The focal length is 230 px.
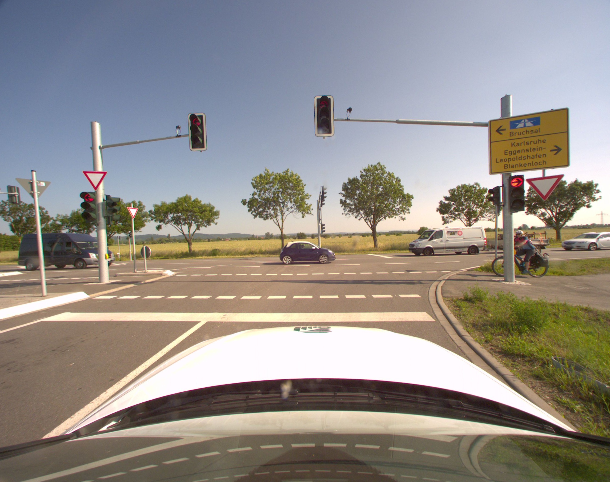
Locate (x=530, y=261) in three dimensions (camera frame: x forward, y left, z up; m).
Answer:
(8.42, -8.15, -0.81)

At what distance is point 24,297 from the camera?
5.95 m

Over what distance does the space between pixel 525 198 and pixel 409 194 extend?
1997cm

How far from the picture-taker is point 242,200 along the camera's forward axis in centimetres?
3186

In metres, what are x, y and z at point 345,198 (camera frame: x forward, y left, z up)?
(37.64, -5.94, 6.75)

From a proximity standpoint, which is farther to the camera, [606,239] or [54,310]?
[606,239]

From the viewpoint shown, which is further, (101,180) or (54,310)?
(101,180)

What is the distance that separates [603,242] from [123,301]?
31.8 m

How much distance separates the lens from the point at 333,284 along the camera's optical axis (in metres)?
7.60

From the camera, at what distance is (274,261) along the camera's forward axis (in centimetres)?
1711

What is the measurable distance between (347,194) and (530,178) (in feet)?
89.3

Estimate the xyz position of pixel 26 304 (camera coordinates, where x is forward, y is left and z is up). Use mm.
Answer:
(5245, 6494, -1462)

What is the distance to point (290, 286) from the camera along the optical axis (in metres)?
7.47

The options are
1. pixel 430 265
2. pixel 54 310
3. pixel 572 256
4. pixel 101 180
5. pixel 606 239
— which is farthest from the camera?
pixel 606 239

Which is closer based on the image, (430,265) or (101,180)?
(101,180)

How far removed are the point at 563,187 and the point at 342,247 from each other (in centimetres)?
3239

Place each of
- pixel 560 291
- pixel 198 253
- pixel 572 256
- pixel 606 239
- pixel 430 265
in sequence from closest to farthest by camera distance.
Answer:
pixel 560 291, pixel 430 265, pixel 572 256, pixel 606 239, pixel 198 253

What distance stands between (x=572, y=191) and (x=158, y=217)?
5867 centimetres

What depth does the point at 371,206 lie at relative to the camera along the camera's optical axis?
34.2m

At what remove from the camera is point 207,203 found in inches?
1451

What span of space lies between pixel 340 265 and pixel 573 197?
4091 cm

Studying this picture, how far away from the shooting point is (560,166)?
22.8ft

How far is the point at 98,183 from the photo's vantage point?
867 cm
